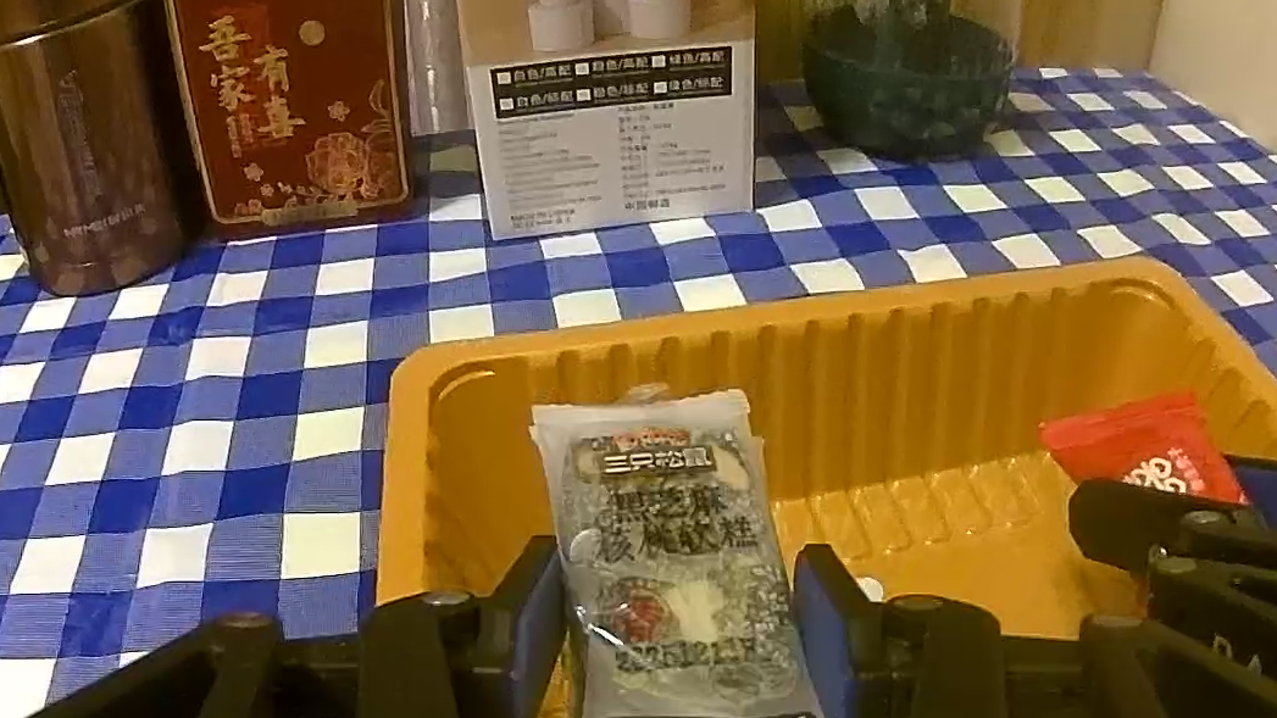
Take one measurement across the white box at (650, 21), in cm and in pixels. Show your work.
Real span ≈ 13.2 cm
Opposite edges: (461, 37), (754, 13)
Span in the image = √((754 − 461)² + (37 − 13)²) = 294 px
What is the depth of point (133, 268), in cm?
40.0
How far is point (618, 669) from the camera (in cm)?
13.4
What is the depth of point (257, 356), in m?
0.363
